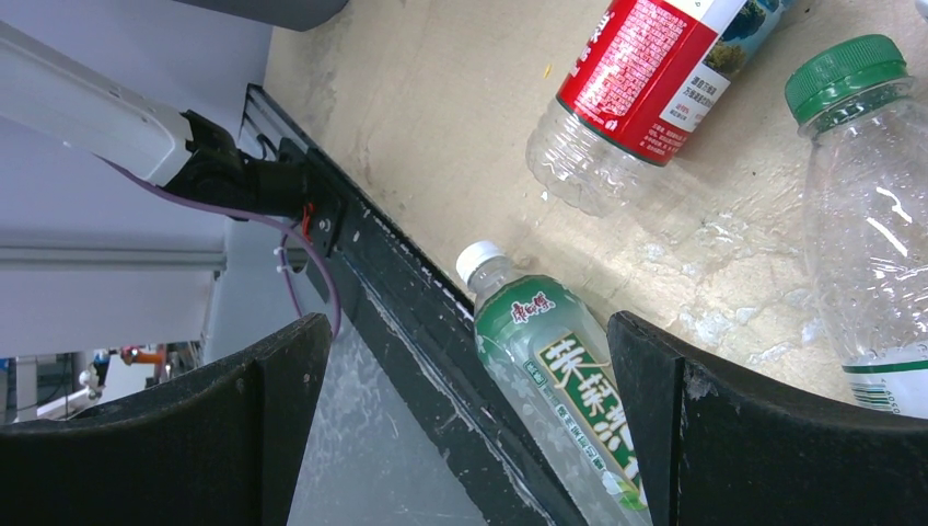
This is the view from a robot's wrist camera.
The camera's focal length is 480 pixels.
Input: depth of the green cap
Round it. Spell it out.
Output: fifteen centimetres
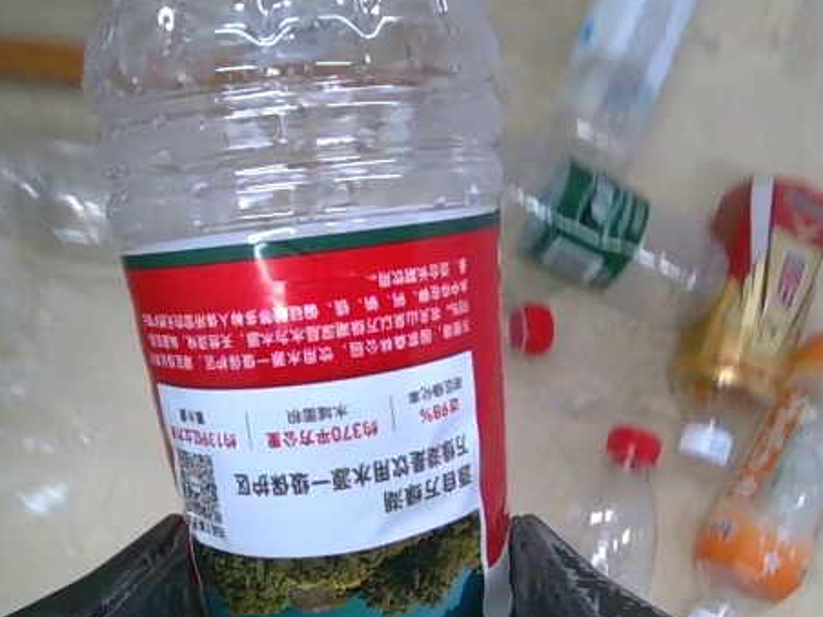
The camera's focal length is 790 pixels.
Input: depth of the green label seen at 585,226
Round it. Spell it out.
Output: forty-six centimetres
